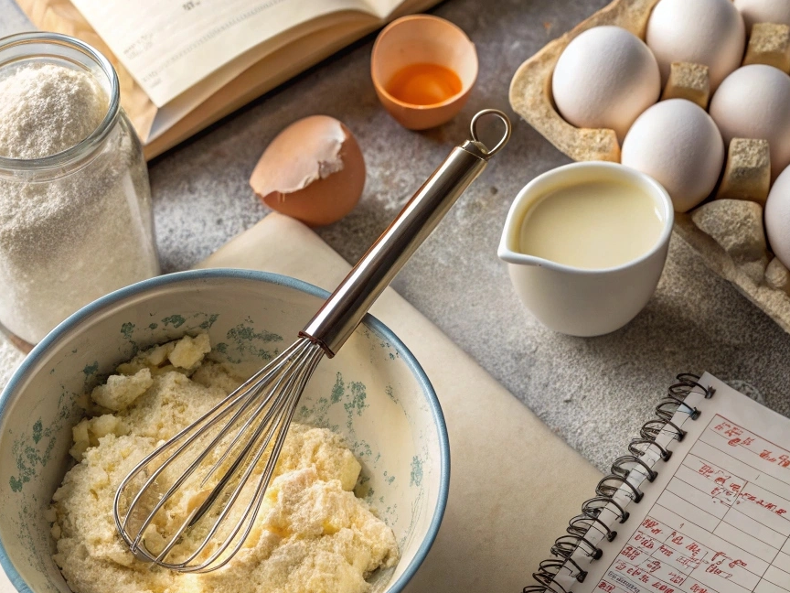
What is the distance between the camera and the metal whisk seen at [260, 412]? The camera is 59.1 centimeters from the metal whisk seen at [260, 412].
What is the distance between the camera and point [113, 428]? The camera is 60.5 centimeters from point [113, 428].
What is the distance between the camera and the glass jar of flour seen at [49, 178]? The camera is 62.2 centimeters from the glass jar of flour seen at [49, 178].
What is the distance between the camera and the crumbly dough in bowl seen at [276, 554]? The camera is 57.2 centimeters from the crumbly dough in bowl seen at [276, 554].
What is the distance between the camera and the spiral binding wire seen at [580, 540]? The camera is 63.3 centimeters from the spiral binding wire seen at [580, 540].
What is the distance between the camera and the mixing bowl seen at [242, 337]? The camera is 63.0 centimeters from the mixing bowl seen at [242, 337].
